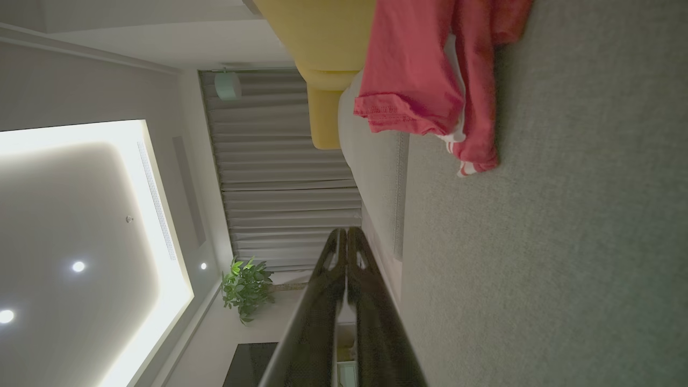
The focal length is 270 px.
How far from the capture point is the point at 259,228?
3980mm

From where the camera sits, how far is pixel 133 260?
2533mm

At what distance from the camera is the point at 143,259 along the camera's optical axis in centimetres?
265.0

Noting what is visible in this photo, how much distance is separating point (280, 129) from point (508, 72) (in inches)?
141.89

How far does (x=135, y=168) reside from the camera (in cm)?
260.7

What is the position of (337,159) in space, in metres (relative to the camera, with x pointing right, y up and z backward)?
(-0.093, 0.759, -3.640)

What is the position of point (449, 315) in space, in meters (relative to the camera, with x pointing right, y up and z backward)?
(0.094, -0.091, -0.236)

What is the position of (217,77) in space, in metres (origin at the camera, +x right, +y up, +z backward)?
(-1.339, 1.449, -2.754)

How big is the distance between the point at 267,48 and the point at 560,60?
249.4 cm

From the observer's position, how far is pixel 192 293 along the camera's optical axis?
3.358 metres

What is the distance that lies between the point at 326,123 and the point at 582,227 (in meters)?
2.831

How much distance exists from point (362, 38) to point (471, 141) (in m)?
0.688

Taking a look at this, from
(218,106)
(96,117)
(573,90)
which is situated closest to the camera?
(573,90)

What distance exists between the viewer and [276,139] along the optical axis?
3.517 meters

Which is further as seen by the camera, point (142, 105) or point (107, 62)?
point (142, 105)

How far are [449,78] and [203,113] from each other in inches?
151.40

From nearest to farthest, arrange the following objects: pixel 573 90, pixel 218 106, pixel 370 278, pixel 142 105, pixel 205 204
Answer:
pixel 370 278 → pixel 573 90 → pixel 142 105 → pixel 218 106 → pixel 205 204

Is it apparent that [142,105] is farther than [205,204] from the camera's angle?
No

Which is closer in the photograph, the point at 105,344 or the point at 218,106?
the point at 105,344

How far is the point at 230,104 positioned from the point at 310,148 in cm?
113.7

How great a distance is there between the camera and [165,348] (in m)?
2.776

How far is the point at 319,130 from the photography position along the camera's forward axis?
9.231 ft

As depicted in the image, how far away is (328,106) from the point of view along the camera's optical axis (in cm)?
263.9
